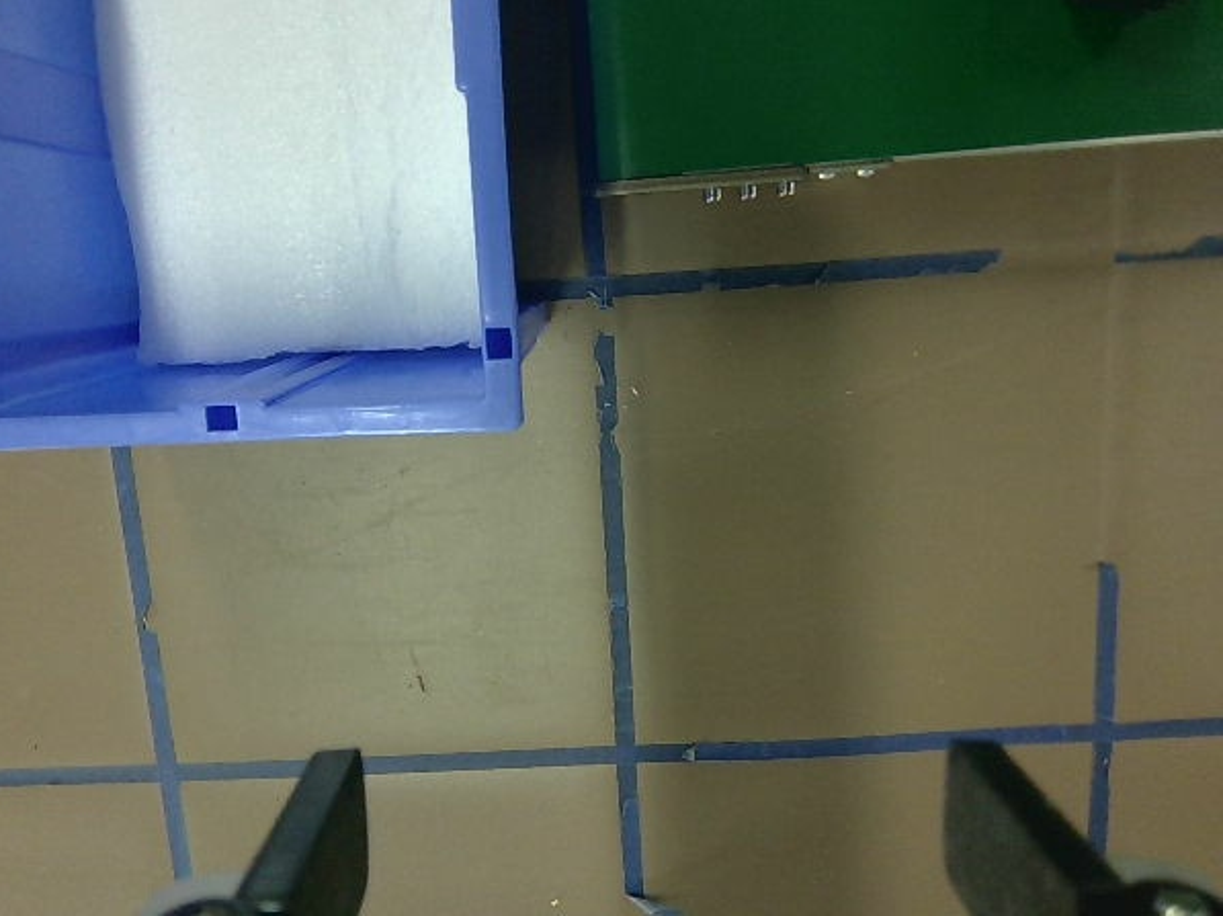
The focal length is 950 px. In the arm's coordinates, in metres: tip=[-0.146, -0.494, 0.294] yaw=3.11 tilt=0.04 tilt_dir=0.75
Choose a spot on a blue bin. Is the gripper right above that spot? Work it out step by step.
Blue bin: at (23, 261)
Spot straight below the gripper: (619, 459)
Gap right in the image ≈ -0.223 m
Gap up in the image ≈ 0.096 m
Image right, in the arm's axes = (cos(yaw), sin(yaw)) = (cos(3.11), sin(3.11)) = (-1.000, 0.032)
Image up, in the arm's axes = (-sin(yaw), cos(yaw)) = (-0.032, -1.000)
Move = gap right × image right + gap up × image up = -0.223 × (-1.000, 0.032) + 0.096 × (-0.032, -1.000) = (0.220, -0.103) m
New position = tip + move = (-0.146, -0.494) + (0.220, -0.103) = (0.074, -0.597) m
Length of the move = √(0.220² + (-0.103)²) = 0.243 m
Lined up (within 0.02 m)? 0.243 ≥ 0.02, so no
